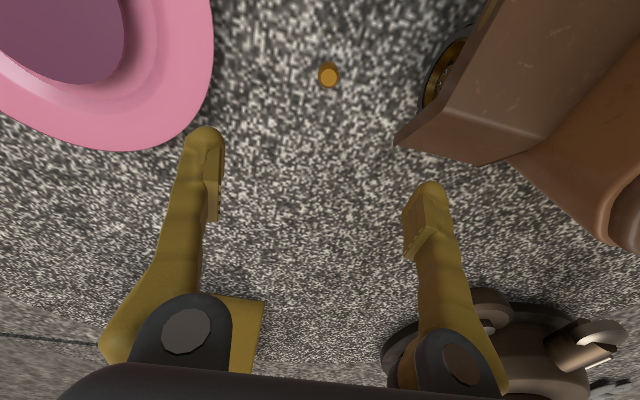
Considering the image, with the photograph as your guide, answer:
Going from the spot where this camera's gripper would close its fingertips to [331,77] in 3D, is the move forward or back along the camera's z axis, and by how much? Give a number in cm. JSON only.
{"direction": "forward", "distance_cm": 10.9}

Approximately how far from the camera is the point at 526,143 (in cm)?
18.5

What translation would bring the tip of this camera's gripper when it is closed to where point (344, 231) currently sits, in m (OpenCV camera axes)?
(0.040, 0.065, 0.275)

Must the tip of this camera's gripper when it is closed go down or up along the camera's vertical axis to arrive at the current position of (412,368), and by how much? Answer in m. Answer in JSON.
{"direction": "down", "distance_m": 0.056}

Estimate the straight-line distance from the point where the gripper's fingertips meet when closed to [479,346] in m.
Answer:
0.095

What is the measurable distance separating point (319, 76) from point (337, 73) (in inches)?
0.71

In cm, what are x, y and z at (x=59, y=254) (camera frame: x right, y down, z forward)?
(-47.6, 10.0, 45.2)

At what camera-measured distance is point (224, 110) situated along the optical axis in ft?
0.959

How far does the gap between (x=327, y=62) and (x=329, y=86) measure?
26mm

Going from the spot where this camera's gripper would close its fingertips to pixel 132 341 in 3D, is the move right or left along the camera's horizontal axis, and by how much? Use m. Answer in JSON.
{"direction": "left", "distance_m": 0.039}

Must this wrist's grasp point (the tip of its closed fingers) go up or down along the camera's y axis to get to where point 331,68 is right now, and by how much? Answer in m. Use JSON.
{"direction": "up", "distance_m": 0.115}

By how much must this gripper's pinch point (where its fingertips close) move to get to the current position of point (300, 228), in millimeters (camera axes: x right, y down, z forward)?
(-33, 59, 272)

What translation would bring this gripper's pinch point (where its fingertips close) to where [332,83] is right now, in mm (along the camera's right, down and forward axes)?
(11, -104, 112)

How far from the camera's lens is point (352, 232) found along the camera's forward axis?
412 mm

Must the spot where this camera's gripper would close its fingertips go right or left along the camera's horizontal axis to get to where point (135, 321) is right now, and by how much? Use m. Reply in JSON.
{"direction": "left", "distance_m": 0.040}

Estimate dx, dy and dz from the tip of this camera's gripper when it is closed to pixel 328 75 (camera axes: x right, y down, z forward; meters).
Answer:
(0.007, -0.110, 0.108)

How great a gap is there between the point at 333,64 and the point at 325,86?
0.077 ft

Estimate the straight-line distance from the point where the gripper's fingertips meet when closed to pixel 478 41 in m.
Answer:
0.118

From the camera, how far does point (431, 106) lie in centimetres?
17.7

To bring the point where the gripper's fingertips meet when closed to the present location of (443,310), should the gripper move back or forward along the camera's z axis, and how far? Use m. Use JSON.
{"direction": "back", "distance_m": 0.058}
